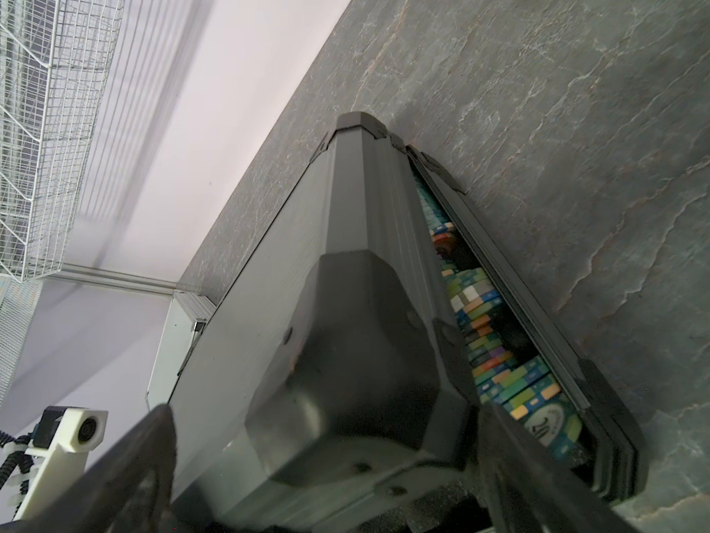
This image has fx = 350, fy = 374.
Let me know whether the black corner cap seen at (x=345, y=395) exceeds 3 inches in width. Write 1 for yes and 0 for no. 0
